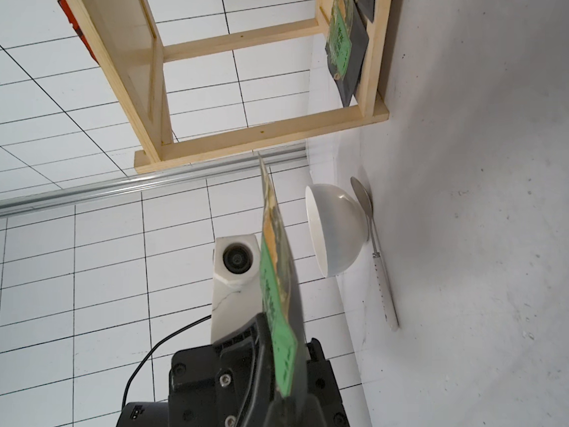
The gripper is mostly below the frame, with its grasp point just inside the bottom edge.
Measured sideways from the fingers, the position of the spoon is 0.100 metres right.
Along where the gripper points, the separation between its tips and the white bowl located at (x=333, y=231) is 0.295 metres.
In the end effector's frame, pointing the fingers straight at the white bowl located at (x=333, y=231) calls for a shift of 0.044 metres right and 0.098 metres down.
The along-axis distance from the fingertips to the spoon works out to 0.279 metres.
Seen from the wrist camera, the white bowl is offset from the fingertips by 0.044 metres right.
